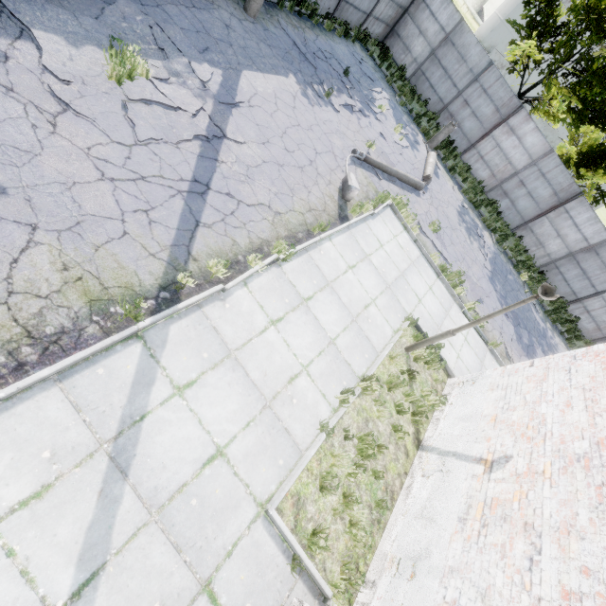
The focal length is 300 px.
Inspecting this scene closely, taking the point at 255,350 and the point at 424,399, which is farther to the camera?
the point at 424,399

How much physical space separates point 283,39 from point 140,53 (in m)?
6.69

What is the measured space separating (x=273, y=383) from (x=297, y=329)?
4.04 feet

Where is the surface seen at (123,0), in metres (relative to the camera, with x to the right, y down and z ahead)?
(-3.87, -6.52, 6.54)

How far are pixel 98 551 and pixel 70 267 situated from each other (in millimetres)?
3311

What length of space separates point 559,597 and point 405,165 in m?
13.4

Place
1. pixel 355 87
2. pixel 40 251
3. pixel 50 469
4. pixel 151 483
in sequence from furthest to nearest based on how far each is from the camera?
pixel 355 87 > pixel 40 251 > pixel 151 483 > pixel 50 469

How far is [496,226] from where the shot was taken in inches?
648

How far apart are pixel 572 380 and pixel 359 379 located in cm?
386

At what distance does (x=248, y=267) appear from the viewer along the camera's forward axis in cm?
577

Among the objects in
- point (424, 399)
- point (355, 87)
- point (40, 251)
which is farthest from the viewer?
point (355, 87)

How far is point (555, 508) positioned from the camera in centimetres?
390

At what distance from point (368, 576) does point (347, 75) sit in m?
15.9

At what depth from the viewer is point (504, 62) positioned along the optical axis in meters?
62.8

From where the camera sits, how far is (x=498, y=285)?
13820 mm

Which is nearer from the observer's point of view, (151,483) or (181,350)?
(151,483)

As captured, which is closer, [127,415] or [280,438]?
[127,415]

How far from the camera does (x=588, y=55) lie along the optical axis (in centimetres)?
1536

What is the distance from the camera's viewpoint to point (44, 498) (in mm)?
3062

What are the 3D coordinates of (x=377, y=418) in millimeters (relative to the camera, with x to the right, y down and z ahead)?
(1510, 2357, 6156)

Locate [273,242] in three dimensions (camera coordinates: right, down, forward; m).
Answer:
(-0.63, -1.27, 6.42)

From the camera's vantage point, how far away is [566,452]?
4.46m

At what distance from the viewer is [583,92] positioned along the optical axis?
15688 mm
